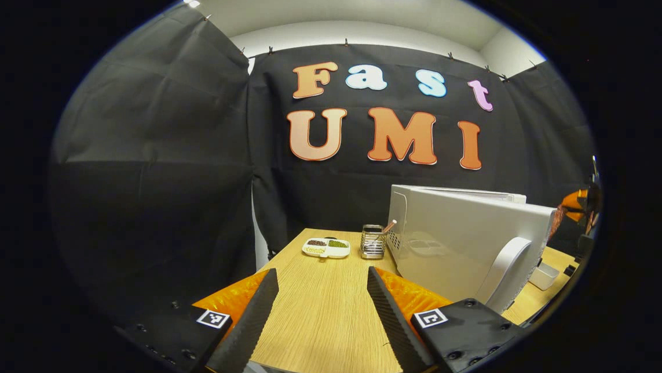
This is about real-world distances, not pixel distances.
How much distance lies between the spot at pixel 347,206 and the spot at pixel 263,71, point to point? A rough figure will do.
Roughly 119 centimetres in a straight line.
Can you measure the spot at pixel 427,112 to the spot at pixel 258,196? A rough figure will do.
That's roughly 113 centimetres.
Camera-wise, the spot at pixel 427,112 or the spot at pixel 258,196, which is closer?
Going with the spot at pixel 427,112.
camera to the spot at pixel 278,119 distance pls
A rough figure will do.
102 centimetres or so.
